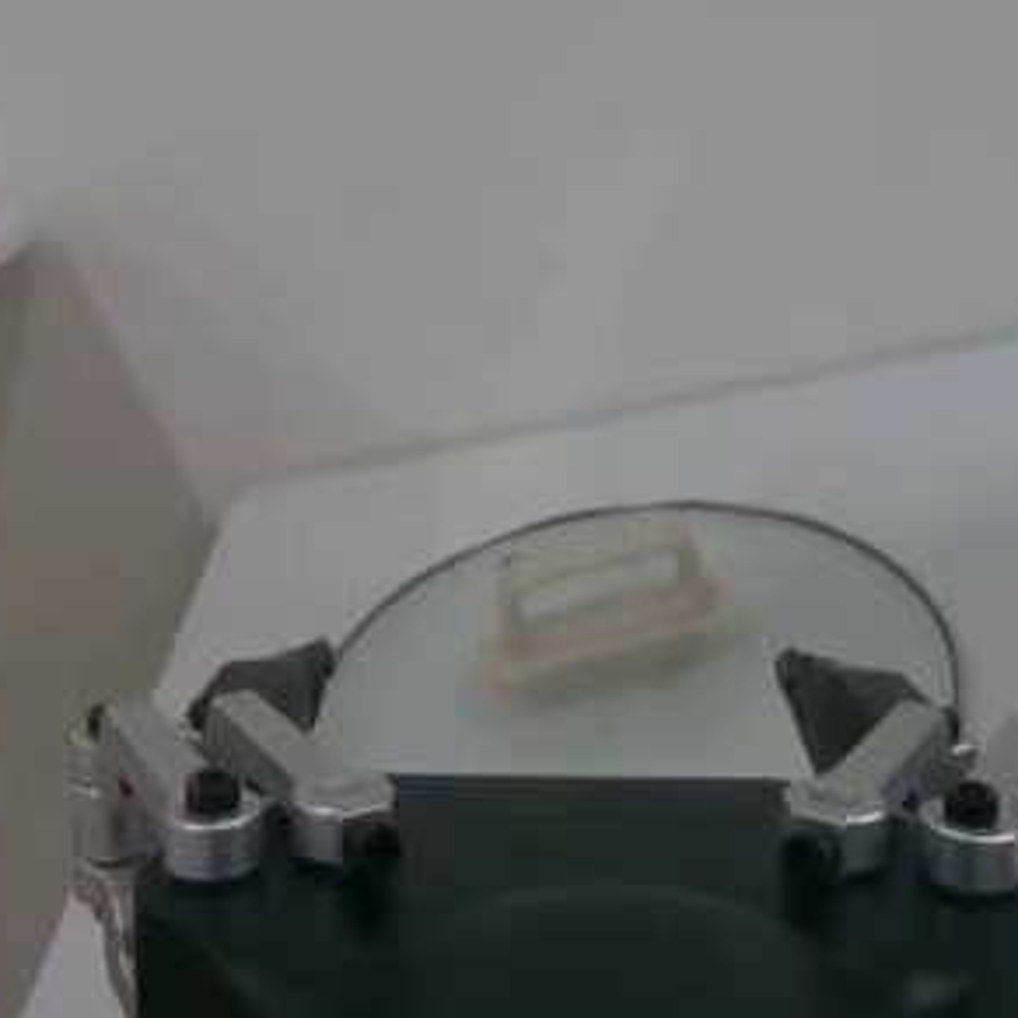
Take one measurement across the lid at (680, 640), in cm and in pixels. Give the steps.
Actual size ≈ 27.6 cm
Endpoints: (348, 640), (949, 640)
Apparent size = 949 - 348 = 601 px
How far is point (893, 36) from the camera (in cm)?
65.1
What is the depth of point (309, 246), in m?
0.695
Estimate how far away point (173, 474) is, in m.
0.754
